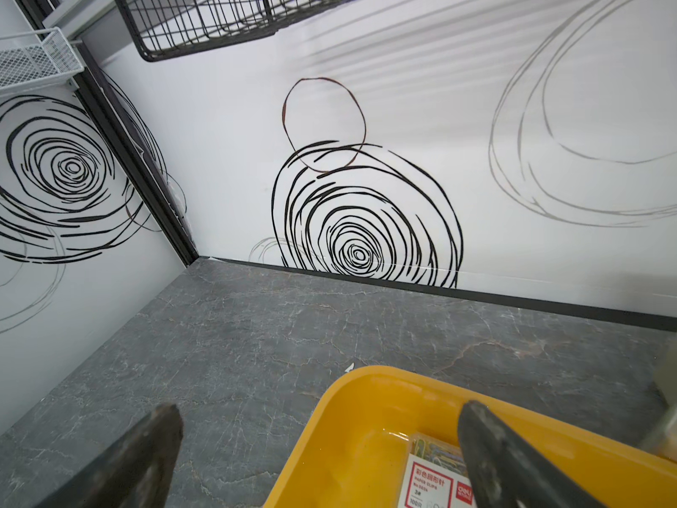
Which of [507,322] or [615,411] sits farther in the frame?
[507,322]

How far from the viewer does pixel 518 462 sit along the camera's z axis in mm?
71

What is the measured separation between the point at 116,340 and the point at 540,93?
0.655 metres

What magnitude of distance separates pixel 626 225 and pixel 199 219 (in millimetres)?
667

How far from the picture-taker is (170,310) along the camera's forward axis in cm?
49.4

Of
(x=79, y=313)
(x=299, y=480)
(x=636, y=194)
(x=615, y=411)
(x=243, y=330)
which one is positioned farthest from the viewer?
(x=79, y=313)

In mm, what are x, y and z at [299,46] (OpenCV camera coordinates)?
(-47, -226, 329)

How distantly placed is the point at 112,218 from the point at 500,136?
0.649 metres

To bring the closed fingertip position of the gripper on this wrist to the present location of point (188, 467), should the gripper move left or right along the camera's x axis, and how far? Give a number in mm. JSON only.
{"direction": "left", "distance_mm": 149}

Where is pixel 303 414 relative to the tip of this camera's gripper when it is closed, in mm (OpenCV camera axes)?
(-32, 109, 207)

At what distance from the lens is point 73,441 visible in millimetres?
332

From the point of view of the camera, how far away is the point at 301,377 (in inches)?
13.25

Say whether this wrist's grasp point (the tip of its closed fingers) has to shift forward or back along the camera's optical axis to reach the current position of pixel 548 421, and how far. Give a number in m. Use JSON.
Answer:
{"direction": "forward", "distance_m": 0.094}

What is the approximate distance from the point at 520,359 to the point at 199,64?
1.755 ft

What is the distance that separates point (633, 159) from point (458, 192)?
142mm

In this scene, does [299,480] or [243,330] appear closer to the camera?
[299,480]

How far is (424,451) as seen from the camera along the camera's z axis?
227mm

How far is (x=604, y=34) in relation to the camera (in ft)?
0.767

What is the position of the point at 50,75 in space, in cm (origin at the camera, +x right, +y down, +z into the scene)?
(-41.6, -24.0, 37.9)

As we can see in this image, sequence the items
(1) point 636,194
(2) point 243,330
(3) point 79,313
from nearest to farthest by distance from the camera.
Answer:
(1) point 636,194
(2) point 243,330
(3) point 79,313

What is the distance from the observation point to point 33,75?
36.9 centimetres

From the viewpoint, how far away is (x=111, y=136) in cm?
50.1

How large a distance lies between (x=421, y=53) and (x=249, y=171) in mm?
304

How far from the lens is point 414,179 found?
36.3 centimetres

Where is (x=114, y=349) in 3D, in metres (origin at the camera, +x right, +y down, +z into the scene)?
(-0.372, 0.148, 0.444)

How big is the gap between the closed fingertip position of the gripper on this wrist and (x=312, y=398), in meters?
0.240

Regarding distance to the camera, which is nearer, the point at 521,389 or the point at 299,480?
the point at 299,480
